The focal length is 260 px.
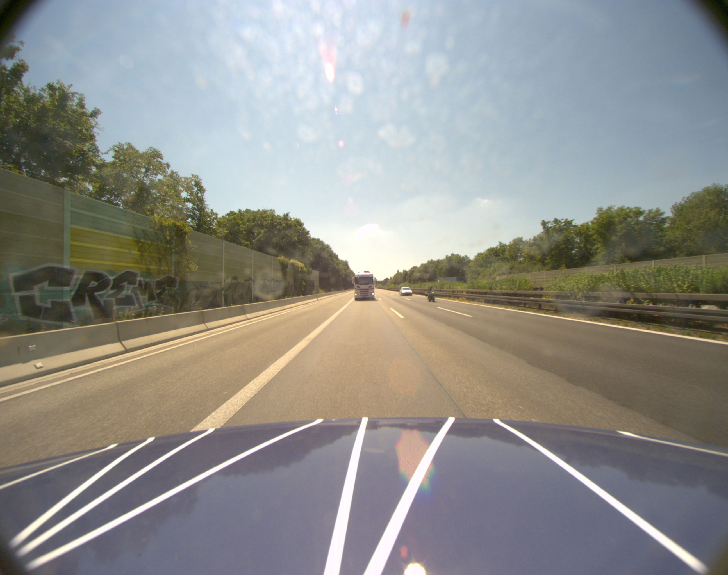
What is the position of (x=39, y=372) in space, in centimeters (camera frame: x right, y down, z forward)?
(-646, 162, 506)

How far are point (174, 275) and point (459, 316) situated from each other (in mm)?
13980

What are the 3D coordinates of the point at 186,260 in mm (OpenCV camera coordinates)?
(-8560, -1403, 12225)

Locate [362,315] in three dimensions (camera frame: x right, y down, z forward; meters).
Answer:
(-0.21, 1.52, 15.72)

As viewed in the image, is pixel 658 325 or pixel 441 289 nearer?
pixel 658 325

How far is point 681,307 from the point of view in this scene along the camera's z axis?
860 cm

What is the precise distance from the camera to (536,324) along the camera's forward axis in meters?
10.3

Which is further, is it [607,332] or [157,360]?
[607,332]

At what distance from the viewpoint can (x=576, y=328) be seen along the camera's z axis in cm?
933

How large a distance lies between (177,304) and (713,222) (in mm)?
47613

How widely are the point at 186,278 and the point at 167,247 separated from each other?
1775 millimetres

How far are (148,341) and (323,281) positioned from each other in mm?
62382

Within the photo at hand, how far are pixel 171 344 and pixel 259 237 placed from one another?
93.7 feet

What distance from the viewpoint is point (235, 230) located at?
36374mm

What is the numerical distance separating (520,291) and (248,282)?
18524 mm

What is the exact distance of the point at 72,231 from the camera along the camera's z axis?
7.60 metres

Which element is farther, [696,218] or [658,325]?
[696,218]

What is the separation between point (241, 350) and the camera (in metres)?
7.37

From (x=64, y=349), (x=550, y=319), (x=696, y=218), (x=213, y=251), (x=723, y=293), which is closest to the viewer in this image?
(x=64, y=349)

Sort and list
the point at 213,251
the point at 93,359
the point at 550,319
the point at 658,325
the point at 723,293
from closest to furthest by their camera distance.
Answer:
the point at 93,359, the point at 723,293, the point at 658,325, the point at 550,319, the point at 213,251

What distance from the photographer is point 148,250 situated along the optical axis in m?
10.2

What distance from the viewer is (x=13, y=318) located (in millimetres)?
6321

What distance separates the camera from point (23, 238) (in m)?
6.52
